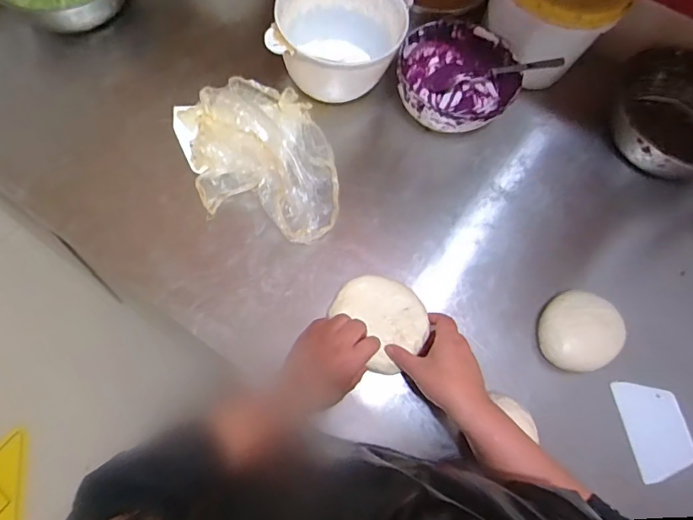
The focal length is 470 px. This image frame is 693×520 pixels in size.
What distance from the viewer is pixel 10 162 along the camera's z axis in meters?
0.662

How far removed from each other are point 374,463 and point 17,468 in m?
1.381

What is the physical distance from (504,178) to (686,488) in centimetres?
45.6

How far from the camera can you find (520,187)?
75.4 cm

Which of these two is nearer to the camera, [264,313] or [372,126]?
[264,313]

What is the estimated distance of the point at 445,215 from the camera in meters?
0.719

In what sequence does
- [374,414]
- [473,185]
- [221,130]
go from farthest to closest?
[473,185] → [221,130] → [374,414]

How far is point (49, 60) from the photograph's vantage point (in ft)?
2.484

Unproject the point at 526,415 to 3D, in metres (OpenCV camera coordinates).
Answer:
(0.212, 0.186, 0.589)

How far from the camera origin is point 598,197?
77.5 centimetres

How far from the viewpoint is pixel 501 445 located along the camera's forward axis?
0.492 m

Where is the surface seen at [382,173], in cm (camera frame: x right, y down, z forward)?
(5.4, -13.5, 74.5)

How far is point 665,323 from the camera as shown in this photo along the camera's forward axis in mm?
725

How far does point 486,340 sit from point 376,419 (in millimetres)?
182

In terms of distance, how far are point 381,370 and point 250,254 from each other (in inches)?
9.33

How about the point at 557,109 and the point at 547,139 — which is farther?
the point at 557,109

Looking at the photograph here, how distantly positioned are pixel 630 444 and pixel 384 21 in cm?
69.1

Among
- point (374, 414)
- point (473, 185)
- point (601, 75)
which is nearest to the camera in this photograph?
point (374, 414)

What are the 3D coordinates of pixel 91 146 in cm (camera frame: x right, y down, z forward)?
(-40.2, -17.9, 70.1)

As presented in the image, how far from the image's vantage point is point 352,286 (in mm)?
617

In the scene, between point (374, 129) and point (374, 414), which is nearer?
point (374, 414)

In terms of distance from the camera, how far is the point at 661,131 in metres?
0.919

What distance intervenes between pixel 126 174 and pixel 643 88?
34.68 inches
